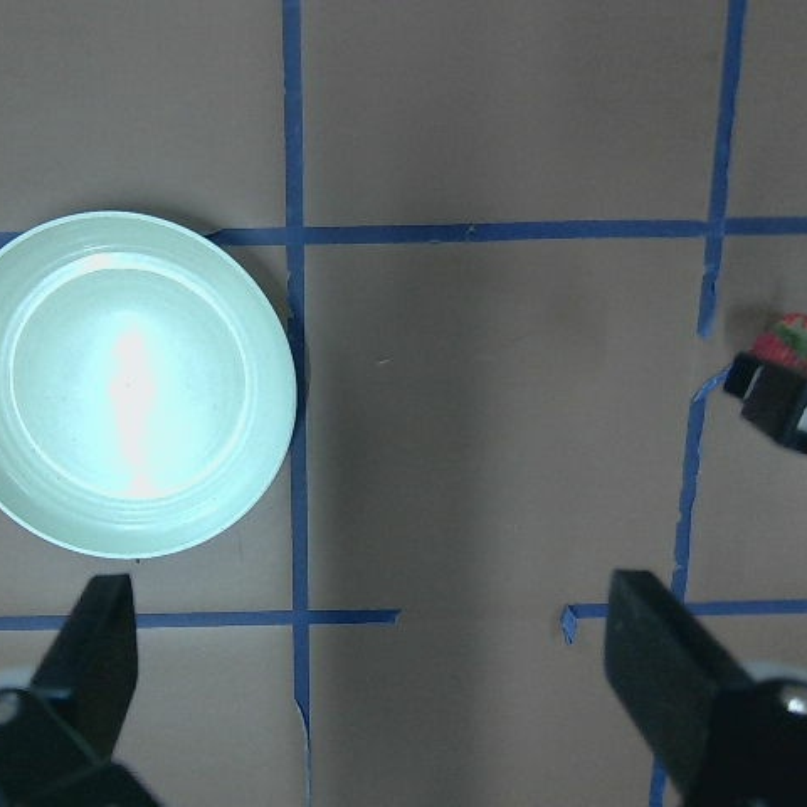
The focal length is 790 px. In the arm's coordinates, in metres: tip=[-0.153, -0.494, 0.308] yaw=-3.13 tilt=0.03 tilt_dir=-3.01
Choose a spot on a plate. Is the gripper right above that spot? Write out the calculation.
Plate: pixel (121, 380)
Where the gripper would land: (331, 360)
Offset right in the image ≈ -0.122 m
Offset up in the image ≈ -0.009 m
Image right, in the arm's axes = (cos(yaw), sin(yaw)) = (cos(-3.13), sin(-3.13)) = (-1.000, -0.012)
Image up, in the arm's axes = (-sin(yaw), cos(yaw)) = (0.012, -1.000)
Move = offset right × image right + offset up × image up = -0.122 × (-1.000, -0.012) + (-0.009) × (0.012, -1.000) = (0.122, 0.010) m
New position = tip + move = (-0.153, -0.494) + (0.122, 0.010) = (-0.031, -0.484) m
Length of the move = √(0.122² + 0.010²) = 0.122 m
Lined up (within 0.02 m)? 0.122 ≥ 0.02, so no
